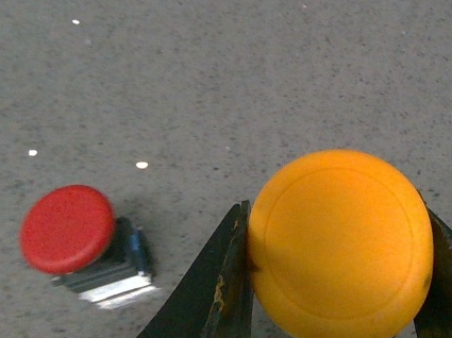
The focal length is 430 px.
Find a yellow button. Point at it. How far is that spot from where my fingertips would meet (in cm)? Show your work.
Where the fingertips would meet: pixel (326, 199), depth ≈ 10.2 cm
Yellow button: pixel (341, 237), depth ≈ 8.1 cm
Forward = object depth - fingertip depth = 8.1 - 10.2 = -2.1 cm
Right of the fingertips ≈ 0.1 cm
Down from the fingertips ≈ 0.3 cm
Straight-line distance = √(forward² + right² + down²) = √((-2.1)² + 0.1² + 0.3²) = 2.1 cm
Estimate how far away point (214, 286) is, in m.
0.070
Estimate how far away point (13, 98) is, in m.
0.302
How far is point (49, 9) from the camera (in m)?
0.358
